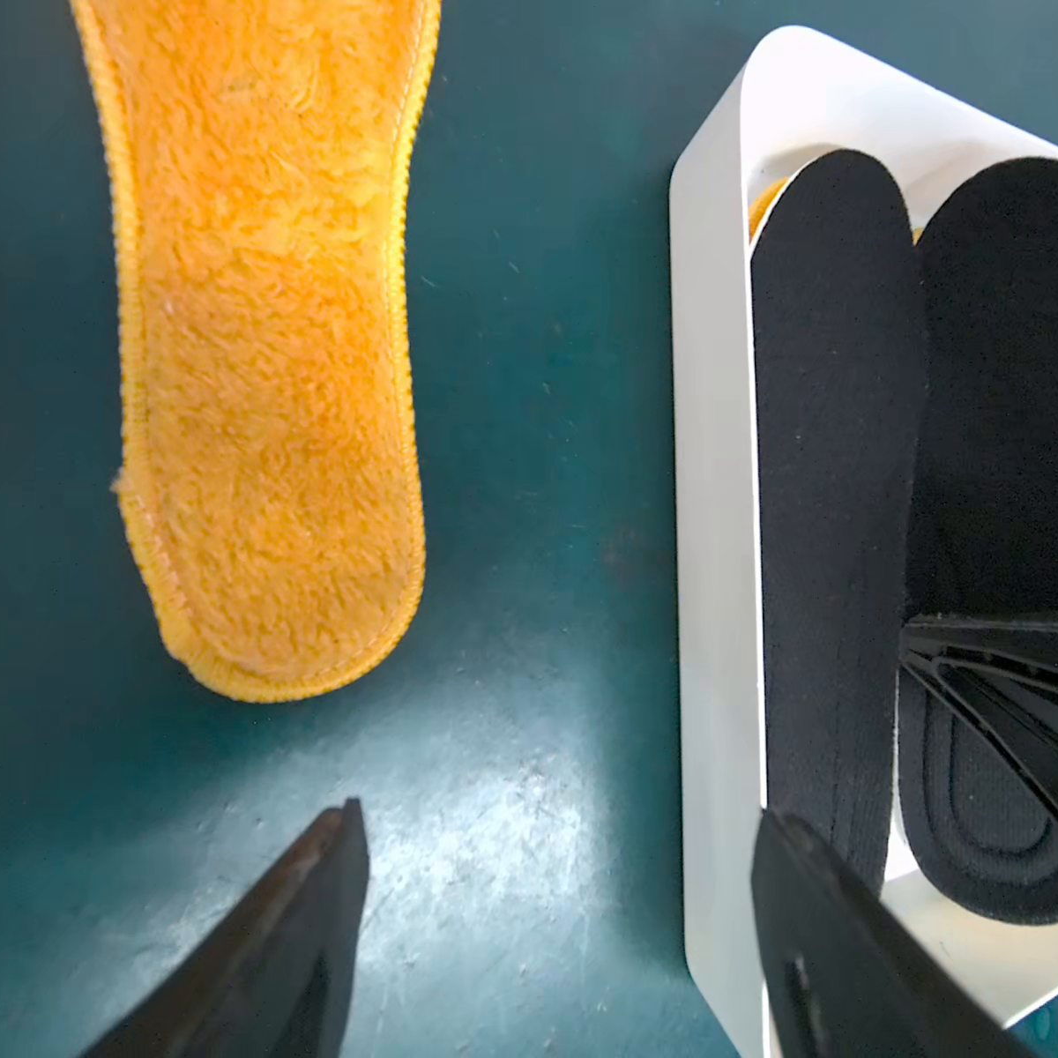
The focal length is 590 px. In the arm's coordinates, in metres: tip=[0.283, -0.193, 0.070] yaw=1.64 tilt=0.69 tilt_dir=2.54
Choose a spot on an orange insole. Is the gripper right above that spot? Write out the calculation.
Orange insole: at (266, 366)
Where the gripper would land: (458, 742)
Offset right in the image ≈ -0.044 m
Offset up in the image ≈ 0.081 m
Image right, in the arm's axes = (cos(yaw), sin(yaw)) = (cos(1.64), sin(1.64)) = (-0.069, 0.998)
Image up, in the arm's axes = (-sin(yaw), cos(yaw)) = (-0.998, -0.069)
Move = offset right × image right + offset up × image up = -0.044 × (-0.069, 0.998) + 0.081 × (-0.998, -0.069) = (-0.078, -0.050) m
New position = tip + move = (0.283, -0.193) + (-0.078, -0.050) = (0.205, -0.243) m
Length of the move = √((-0.078)² + (-0.050)²) = 0.093 m
Lined up (within 0.02 m)? 0.093 ≥ 0.02, so no
